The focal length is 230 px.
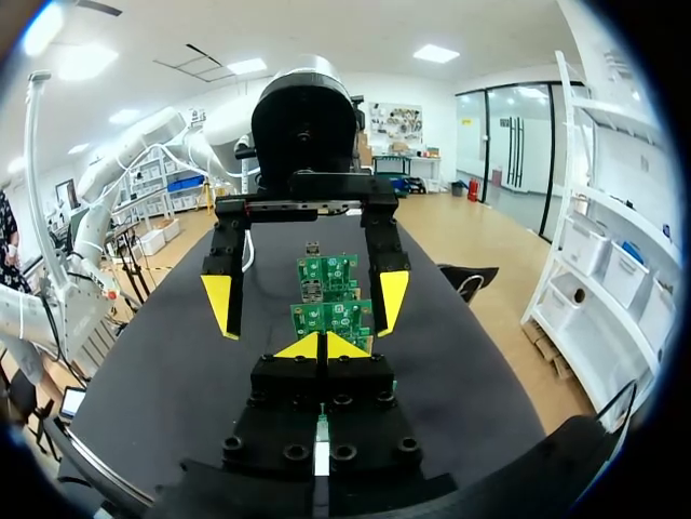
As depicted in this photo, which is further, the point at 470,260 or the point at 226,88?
the point at 226,88

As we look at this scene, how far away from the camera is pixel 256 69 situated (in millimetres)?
2960

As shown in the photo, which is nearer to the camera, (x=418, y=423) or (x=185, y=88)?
(x=418, y=423)

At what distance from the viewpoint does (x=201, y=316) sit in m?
0.37

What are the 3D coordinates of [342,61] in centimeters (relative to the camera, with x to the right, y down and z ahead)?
(20.1, -345.4, 304.4)

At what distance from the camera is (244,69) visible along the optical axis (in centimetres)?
286.2

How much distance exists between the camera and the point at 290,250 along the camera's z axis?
597 mm

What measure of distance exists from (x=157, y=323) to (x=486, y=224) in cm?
349.0

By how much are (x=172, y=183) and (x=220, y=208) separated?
5.17 metres

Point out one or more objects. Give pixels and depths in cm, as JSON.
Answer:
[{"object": "boards", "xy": [333, 318], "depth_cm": 18.6}]

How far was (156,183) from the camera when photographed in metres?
3.81

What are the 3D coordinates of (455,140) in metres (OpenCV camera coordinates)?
(2.672, -2.432, 3.984)

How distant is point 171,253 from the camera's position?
238.5 centimetres

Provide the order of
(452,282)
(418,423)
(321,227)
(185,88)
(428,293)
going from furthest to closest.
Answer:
(185,88) > (452,282) > (321,227) > (428,293) > (418,423)

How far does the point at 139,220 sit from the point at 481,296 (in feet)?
19.60

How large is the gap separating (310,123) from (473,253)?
238.9 cm

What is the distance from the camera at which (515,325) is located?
1.12 m

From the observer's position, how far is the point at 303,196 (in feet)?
0.52
